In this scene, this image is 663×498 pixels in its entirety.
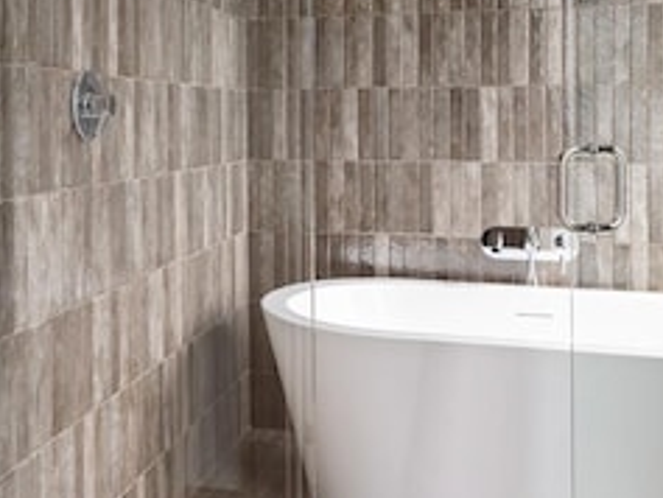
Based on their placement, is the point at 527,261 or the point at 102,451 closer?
the point at 102,451

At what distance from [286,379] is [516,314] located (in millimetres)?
731

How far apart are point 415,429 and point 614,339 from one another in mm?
500

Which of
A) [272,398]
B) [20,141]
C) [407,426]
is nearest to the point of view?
[20,141]

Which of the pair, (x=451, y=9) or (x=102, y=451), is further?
(x=451, y=9)

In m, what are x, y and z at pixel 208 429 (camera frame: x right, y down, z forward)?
(-0.25, 0.35, 1.85)

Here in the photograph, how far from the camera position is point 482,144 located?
2.42 metres

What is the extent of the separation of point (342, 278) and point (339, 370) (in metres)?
0.21

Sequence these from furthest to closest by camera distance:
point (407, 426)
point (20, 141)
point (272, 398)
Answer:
point (407, 426)
point (272, 398)
point (20, 141)

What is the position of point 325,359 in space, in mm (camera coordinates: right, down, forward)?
(-20, 240, 2098)

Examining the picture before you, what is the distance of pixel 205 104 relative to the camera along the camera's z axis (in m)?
1.78

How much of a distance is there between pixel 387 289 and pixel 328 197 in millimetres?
354

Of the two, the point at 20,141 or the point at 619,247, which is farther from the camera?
the point at 619,247

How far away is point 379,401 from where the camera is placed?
7.45 ft

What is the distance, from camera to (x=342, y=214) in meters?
2.11

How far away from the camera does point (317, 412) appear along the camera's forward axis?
208cm

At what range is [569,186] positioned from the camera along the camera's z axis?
2.23 meters

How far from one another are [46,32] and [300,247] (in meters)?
0.66

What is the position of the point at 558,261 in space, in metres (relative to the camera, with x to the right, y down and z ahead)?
(0.54, 0.03, 2.38)

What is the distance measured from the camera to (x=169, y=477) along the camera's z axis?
1.84 m

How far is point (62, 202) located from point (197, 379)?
0.45 meters

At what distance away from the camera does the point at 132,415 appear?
1.81 meters

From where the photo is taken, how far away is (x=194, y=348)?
1.85 meters
